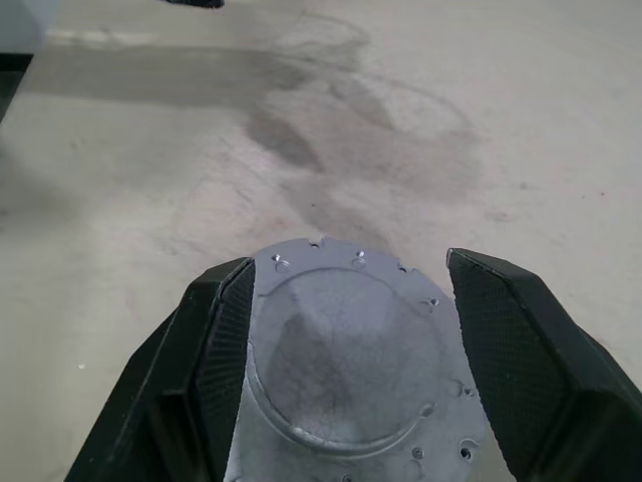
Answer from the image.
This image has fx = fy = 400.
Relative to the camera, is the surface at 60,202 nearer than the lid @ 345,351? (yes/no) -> No
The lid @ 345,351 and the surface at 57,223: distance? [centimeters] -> Approximately 12.1 cm
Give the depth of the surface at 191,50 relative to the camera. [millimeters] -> Approximately 247 mm
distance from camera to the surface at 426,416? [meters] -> Approximately 0.106 m
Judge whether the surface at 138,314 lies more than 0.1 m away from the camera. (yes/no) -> Yes
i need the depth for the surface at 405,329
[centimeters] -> Approximately 12.1 cm
